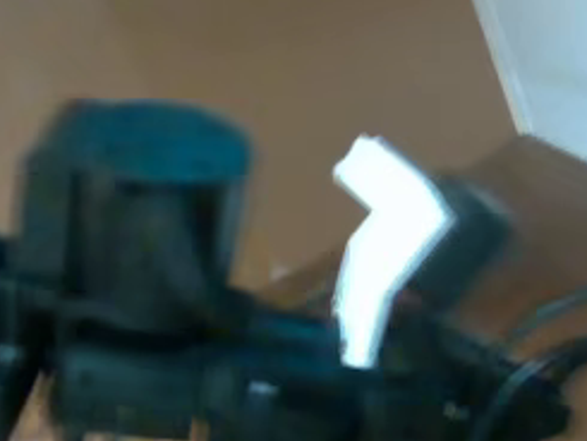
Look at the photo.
What depth would a depth sensor at the camera report for pixel x=406, y=61? 104.3 cm
What depth would a depth sensor at the camera report for pixel x=494, y=331? 81.8 cm
What depth would a depth sensor at the camera report for pixel x=168, y=408? 28.4 cm
What depth would a depth sensor at the camera report for pixel x=523, y=22? 97.3 cm
What depth would a depth sensor at the camera report for pixel x=46, y=391? 29.5 cm
What depth would a depth sensor at the camera report for pixel x=144, y=243? 26.0 cm
I'd like the distance from the camera to pixel x=228, y=133. 27.9 cm
Not the pixel distance, the real one: how far is pixel x=523, y=22 from pixel x=168, y=408? 83.3 cm
